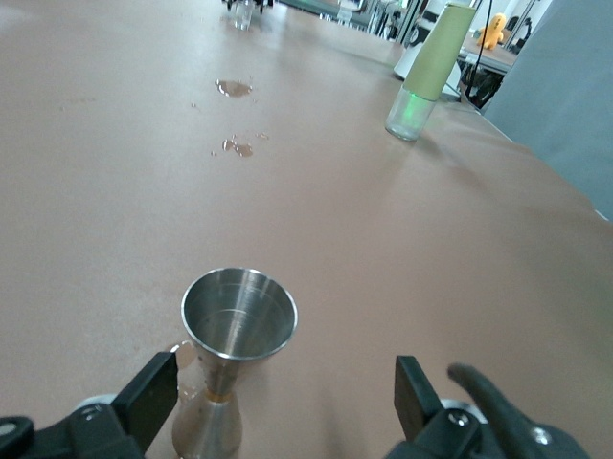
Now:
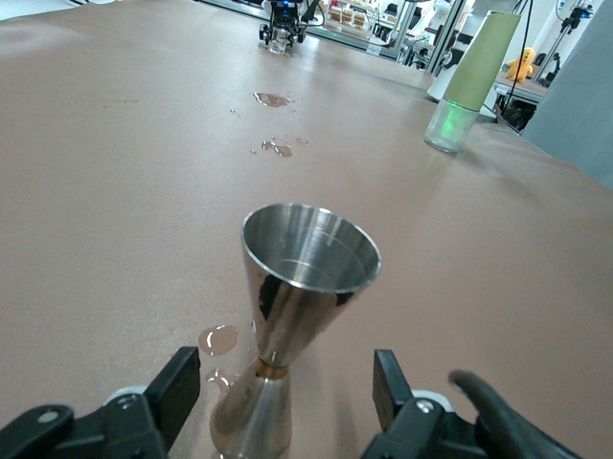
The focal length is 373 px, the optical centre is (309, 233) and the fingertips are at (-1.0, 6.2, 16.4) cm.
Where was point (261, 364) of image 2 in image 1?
[210, 392]
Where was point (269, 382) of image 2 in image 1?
[218, 404]
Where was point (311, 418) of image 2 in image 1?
[260, 420]
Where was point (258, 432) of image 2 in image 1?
[211, 440]
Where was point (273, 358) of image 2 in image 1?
[219, 389]
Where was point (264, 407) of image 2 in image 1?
[215, 423]
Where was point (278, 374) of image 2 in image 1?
[224, 399]
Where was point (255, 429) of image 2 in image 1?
[208, 439]
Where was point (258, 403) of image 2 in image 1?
[209, 420]
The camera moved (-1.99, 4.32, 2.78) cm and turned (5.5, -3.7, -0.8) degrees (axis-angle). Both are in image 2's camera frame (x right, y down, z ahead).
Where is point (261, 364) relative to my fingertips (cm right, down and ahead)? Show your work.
Match in image 1: (210, 392)
Lens distortion: small
Corrected for the turn = (210, 392) rotated by (-5.5, 3.7, 0.8) degrees = (229, 432)
Shift in y = 432 - 364 = 68 px
Pixels from centre = 432 - 233 = 199 px
Depth = (focal length * move down - pixels from centre * move ahead) / shift = (373 * 4.32 - 199 * 2.78) / 68 = (1611.36 - 553.22) / 68 = 1058.14 / 68 = 15.6 cm
Right of the camera = (x - centre x) * depth / focal length = (261 - 309) * 15.6 / 373 = -2.0 cm
Down from the camera = (y - centre y) * depth / focal length = (364 - 233) * 15.6 / 373 = 5.5 cm
From the fingertips = (right, down, depth) - fingertips = (-2.0, 5.5, 15.6) - (-1.0, 6.2, 16.4) = (-1.0, -0.7, -0.8) cm
Is that point where the fingertips would close? yes
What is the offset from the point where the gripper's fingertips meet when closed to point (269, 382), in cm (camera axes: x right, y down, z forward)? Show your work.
Match in image 1: (218, 404)
Lens distortion: small
Corrected for the turn = (218, 404) rotated by (-5.5, 3.7, 0.8) degrees = (237, 445)
Shift in y = 445 - 382 = 63 px
Pixels from centre = 445 - 233 = 212 px
Depth = (focal length * move down - pixels from centre * move ahead) / shift = (373 * 4.32 - 212 * 2.78) / 63 = (1611.36 - 589.36) / 63 = 1022 / 63 = 16.2 cm
Right of the camera = (x - centre x) * depth / focal length = (269 - 309) * 16.2 / 373 = -1.7 cm
Down from the camera = (y - centre y) * depth / focal length = (382 - 233) * 16.2 / 373 = 6.5 cm
From the fingertips = (right, down, depth) - fingertips = (-1.7, 6.5, 16.2) - (-1.0, 6.2, 16.4) = (-0.7, 0.3, -0.2) cm
Is that point where the fingertips would close? yes
